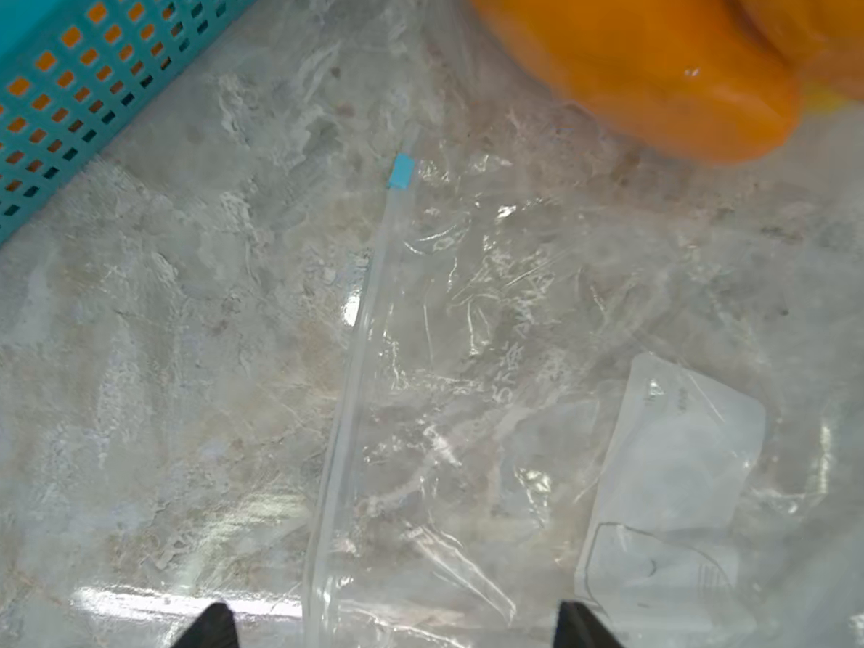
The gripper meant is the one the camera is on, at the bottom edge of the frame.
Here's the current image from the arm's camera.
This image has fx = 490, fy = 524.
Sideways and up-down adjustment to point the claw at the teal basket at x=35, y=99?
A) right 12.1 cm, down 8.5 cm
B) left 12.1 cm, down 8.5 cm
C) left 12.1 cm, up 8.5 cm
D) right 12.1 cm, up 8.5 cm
C) left 12.1 cm, up 8.5 cm
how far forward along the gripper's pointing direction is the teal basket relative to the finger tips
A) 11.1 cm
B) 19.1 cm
A) 11.1 cm
